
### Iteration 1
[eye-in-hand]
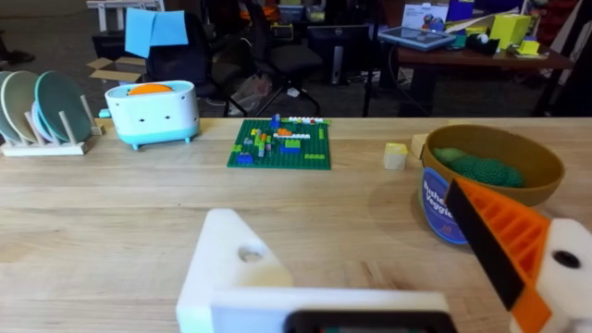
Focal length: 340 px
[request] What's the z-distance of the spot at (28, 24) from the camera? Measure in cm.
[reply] 421.7
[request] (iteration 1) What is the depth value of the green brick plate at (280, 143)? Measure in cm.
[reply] 57.3

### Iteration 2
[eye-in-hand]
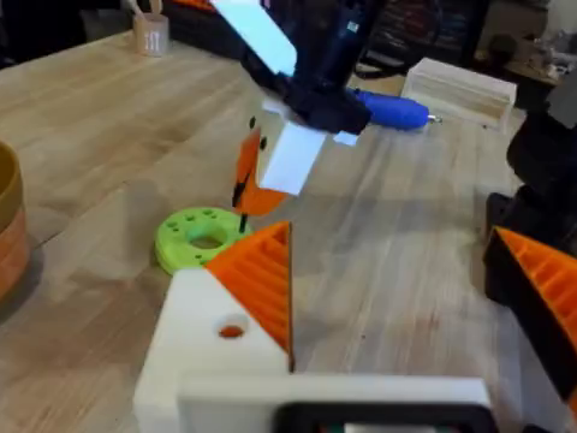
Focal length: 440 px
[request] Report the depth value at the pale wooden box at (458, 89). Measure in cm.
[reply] 78.2
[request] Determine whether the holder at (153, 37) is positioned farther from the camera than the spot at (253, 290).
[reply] Yes.
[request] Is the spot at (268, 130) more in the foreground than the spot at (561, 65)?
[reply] Yes.

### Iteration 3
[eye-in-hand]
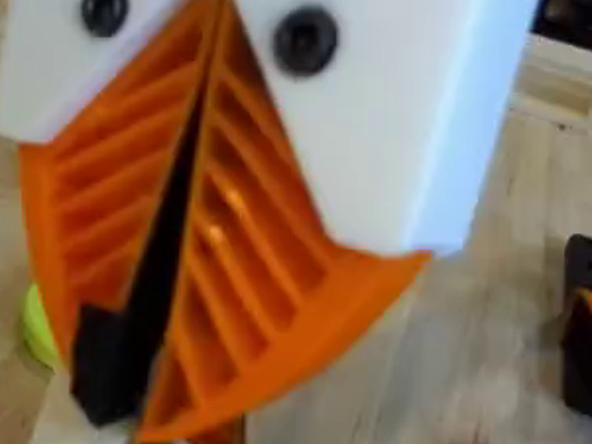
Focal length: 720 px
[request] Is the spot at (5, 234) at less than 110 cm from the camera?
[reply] Yes.

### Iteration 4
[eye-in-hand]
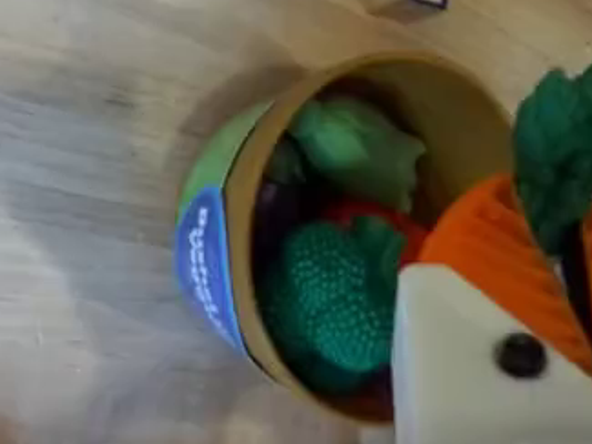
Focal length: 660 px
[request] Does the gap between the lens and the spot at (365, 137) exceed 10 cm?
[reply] Yes.
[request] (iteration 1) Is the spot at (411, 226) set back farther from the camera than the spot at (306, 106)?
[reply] No.
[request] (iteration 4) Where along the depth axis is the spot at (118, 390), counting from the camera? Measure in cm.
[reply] 28.5
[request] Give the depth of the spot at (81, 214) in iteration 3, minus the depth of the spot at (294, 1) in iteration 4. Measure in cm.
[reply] -20.1
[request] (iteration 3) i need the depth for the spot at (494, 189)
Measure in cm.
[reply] 65.0
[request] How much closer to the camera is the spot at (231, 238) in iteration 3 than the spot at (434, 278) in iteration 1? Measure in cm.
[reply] 22.8
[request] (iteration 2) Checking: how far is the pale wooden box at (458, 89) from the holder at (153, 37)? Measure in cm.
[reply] 53.9
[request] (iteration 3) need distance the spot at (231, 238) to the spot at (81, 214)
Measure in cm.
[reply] 3.2
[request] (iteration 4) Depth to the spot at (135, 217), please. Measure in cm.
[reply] 29.2
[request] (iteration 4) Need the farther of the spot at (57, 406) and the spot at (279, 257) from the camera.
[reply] spot at (57, 406)
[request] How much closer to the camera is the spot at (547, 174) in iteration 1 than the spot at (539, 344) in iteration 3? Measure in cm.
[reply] 10.7
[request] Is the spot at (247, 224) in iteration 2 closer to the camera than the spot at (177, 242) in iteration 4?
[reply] No.
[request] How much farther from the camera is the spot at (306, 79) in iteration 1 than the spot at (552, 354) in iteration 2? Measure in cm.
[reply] 317.4
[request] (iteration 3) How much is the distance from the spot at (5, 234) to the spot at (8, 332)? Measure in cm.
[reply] 9.4
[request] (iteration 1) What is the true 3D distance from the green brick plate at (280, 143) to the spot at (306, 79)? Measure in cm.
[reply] 285.8
